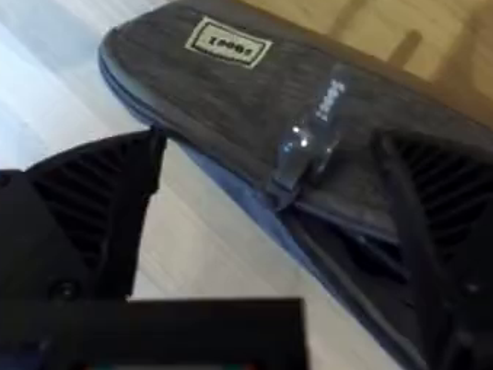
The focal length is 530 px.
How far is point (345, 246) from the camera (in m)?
0.21
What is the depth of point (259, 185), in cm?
20.9
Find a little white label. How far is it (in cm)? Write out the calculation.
Location: (217, 40)
Opposite edges: (193, 31), (261, 57)
Size in pixels = sqrt((261 - 193)^2 + (57 - 31)^2) = 73 px
True size: about 3.6 cm
Distance = focal length * true size / size in pixels = 530 * 3.6 / 73 = 26.1 cm
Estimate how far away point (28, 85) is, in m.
0.36
